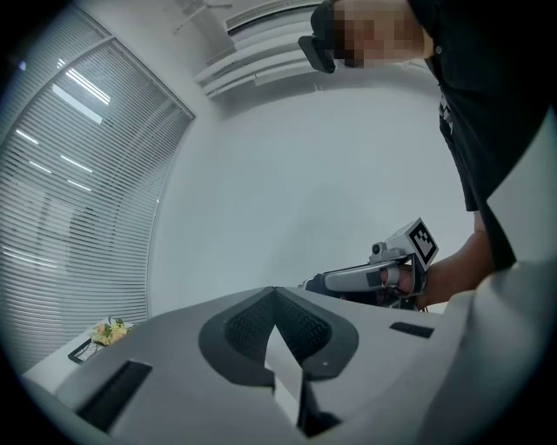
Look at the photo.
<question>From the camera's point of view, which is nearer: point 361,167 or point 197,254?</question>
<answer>point 361,167</answer>
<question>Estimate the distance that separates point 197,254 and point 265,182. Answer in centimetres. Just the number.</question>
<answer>69.8</answer>
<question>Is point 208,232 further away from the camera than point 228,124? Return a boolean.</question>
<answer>false</answer>
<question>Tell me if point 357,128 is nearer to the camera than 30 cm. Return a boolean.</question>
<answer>false</answer>
